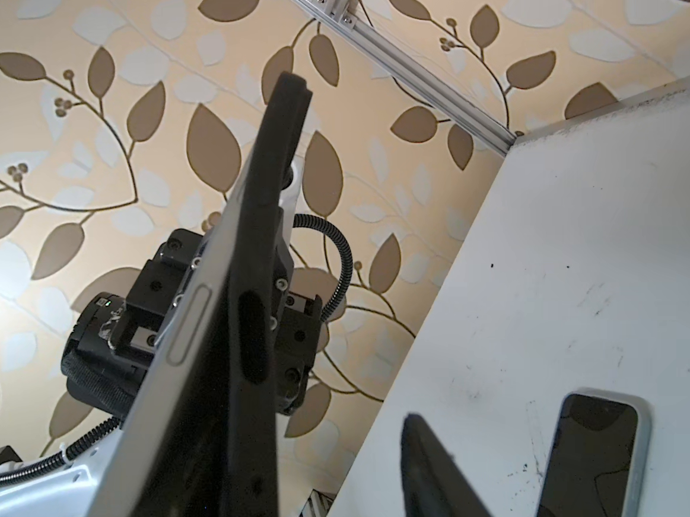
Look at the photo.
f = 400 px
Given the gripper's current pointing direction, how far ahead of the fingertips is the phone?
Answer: For the fingertips to be even with the phone, the arm must advance 138 millimetres.
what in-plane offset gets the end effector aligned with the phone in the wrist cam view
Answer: The gripper is lined up with the phone once it moves 234 millimetres right and 237 millimetres down.
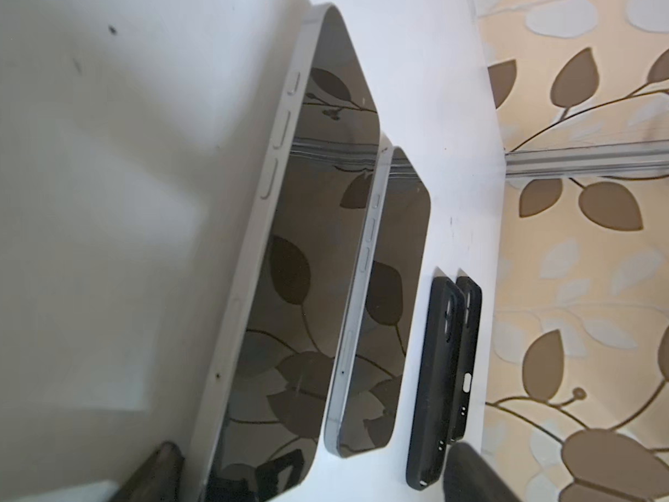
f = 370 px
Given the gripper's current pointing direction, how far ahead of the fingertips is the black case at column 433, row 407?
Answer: For the fingertips to be even with the black case at column 433, row 407, the arm must advance 150 millimetres.
